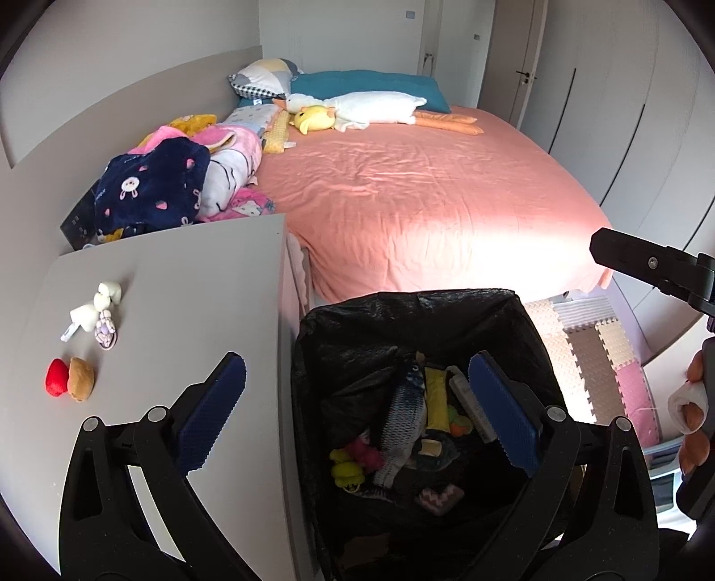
Let me know the depth of the trash bin at x=402, y=313. Tell me briefly. 375 mm, roughly.
How far apart, point to point, are the pink toy at x=368, y=454 and the trash bin at x=402, y=313? Tell me briefly. That's roughly 242 mm.
From the camera's point of view, how much farther is pixel x=188, y=357 than pixel x=269, y=427? Tell me briefly. About 28 mm.
How far back from the lens is the pink toy at x=368, y=454? Tell me briefly. About 390 mm.
Let me know the depth of pixel x=344, y=287. Tell me briefly. 863 mm, roughly.
